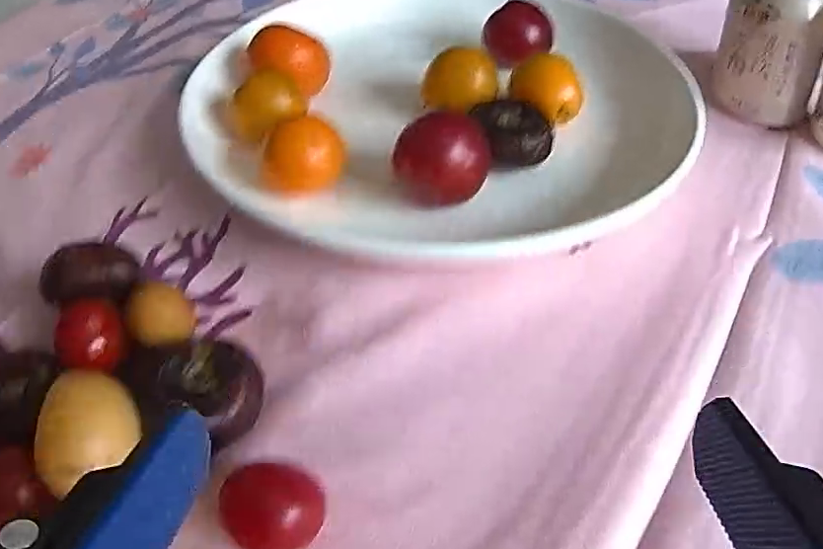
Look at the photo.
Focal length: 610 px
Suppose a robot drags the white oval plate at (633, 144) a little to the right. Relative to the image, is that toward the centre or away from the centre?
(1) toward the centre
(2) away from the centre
(2)
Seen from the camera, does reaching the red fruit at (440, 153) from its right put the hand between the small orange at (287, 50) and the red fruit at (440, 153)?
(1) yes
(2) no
(2)
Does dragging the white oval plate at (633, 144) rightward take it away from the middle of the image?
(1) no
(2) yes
(2)
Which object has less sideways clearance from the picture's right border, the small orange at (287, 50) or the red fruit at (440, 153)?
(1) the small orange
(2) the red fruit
(2)
